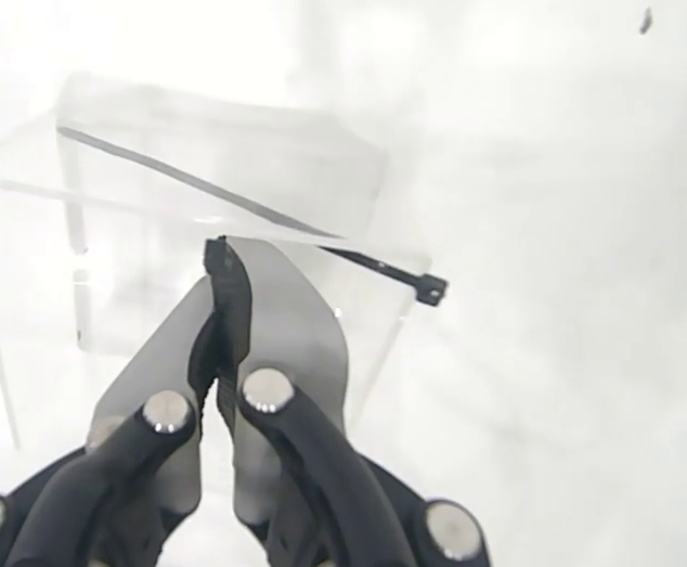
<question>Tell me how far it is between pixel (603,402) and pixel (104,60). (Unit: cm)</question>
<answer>Somewhere around 17.9 centimetres.</answer>
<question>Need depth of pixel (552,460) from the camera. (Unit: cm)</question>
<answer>I'd estimate 19.4 centimetres.</answer>
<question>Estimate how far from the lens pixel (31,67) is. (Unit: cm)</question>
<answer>Pixel (31,67) sits about 10.4 centimetres away.</answer>
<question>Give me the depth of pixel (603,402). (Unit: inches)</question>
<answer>It's roughly 6.9 inches from the lens.</answer>
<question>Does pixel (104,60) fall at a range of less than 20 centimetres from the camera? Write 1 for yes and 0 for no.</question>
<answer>1</answer>
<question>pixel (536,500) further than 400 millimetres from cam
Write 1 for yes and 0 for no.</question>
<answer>0</answer>
